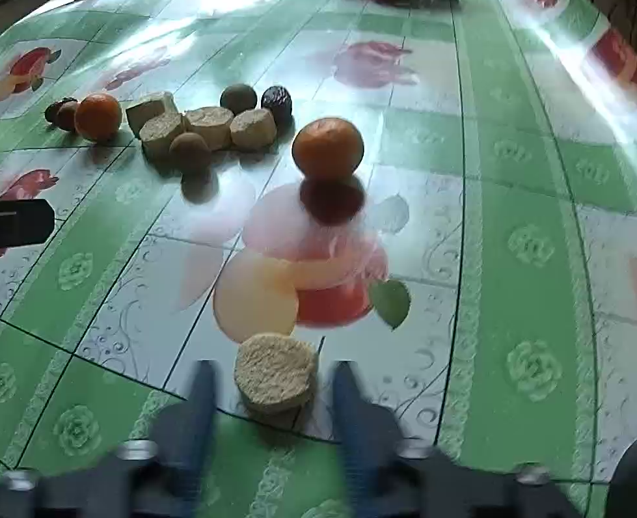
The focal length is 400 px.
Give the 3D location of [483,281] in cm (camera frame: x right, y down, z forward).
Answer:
(6.8, 0.9, 15.5)

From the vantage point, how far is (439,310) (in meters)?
0.148

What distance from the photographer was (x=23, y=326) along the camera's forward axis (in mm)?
153

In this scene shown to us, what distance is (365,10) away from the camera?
0.373 meters

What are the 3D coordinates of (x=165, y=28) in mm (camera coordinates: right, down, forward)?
(-170, -273, 389)

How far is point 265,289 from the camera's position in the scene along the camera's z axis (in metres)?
0.160

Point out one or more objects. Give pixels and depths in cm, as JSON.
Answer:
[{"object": "pale round fruit slice", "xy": [275, 380], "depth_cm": 12.0}, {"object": "counter", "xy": [492, 214], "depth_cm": 17.7}]

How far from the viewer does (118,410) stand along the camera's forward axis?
0.129 metres

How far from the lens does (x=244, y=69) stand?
11.43 inches

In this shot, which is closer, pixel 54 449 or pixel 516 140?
pixel 54 449

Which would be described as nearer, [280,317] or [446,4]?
[280,317]

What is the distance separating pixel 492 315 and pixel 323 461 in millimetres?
83

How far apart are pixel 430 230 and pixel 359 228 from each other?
32 millimetres

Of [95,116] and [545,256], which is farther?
[95,116]

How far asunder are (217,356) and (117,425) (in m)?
0.047

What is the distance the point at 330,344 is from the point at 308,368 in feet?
0.075

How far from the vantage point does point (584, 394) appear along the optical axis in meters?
0.120

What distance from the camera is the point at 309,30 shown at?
33.9cm
